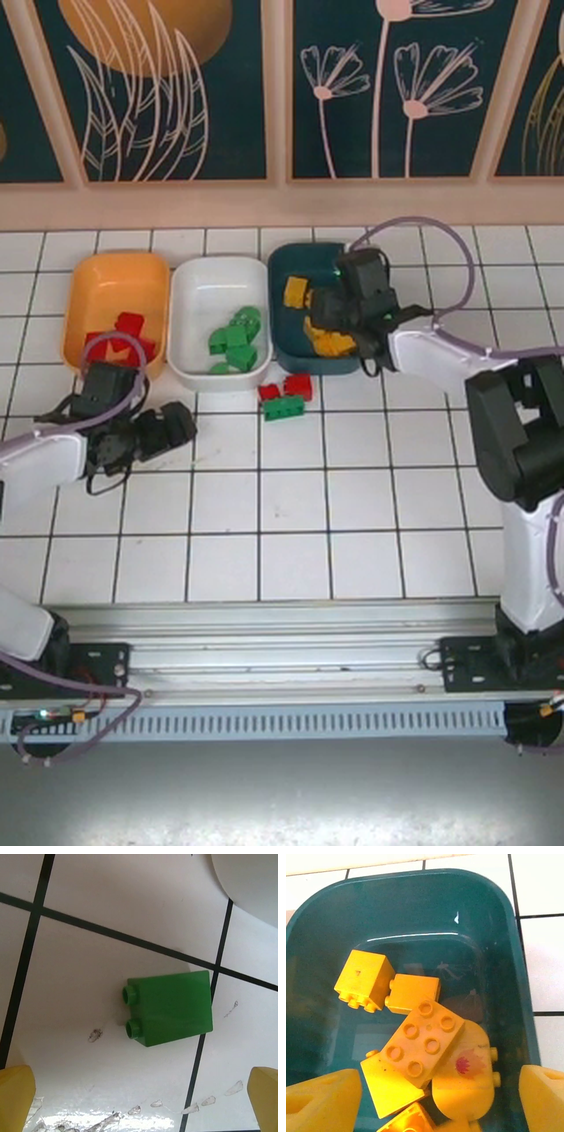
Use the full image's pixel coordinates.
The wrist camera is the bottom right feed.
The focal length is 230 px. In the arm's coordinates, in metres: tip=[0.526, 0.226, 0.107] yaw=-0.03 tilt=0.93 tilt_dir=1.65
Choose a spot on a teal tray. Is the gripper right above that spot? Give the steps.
Teal tray: pixel (423, 906)
Where the gripper would land: (451, 1089)
Error right in the image ≈ -0.016 m
Error up in the image ≈ 0.145 m
Image right, in the arm's axes = (cos(yaw), sin(yaw)) = (cos(-0.03), sin(-0.03)) = (1.000, -0.030)
Image up, in the arm's axes = (-sin(yaw), cos(yaw)) = (0.030, 1.000)
Move = error right × image right + error up × image up = -0.016 × (1.000, -0.030) + 0.145 × (0.030, 1.000) = (-0.012, 0.145) m
Goal = tip + move = (0.526, 0.226) + (-0.012, 0.145) = (0.514, 0.371) m
Distance to move = √((-0.012)² + 0.145²) = 0.145 m
Lined up (within 0.02 m)? 0.145 ≥ 0.02, so no
